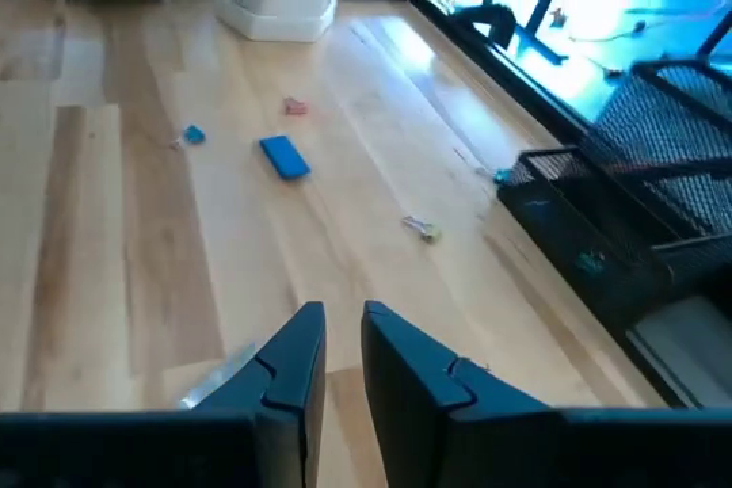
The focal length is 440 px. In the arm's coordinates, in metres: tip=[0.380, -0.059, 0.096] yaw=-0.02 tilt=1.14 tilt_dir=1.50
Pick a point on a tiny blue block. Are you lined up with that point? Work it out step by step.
Tiny blue block: pixel (290, 167)
Where the gripper would land if lowered vertically: (301, 465)
Error right in the image ≈ -0.012 m
Error up in the image ≈ 0.191 m
Image right, in the arm's axes = (cos(yaw), sin(yaw)) = (cos(-0.02), sin(-0.02)) = (1.000, -0.020)
Image up, in the arm's axes = (-sin(yaw), cos(yaw)) = (0.020, 1.000)
Move = error right * image right + error up * image up = -0.012 * (1.000, -0.020) + 0.191 * (0.020, 1.000) = (-0.008, 0.191) m
New position = tip + move = (0.380, -0.059) + (-0.008, 0.191) = (0.372, 0.132) m
Length of the move = sqrt((-0.008)^2 + 0.191^2) = 0.191 m
Lined up (within 0.02 m)? 0.191 >= 0.02, so no
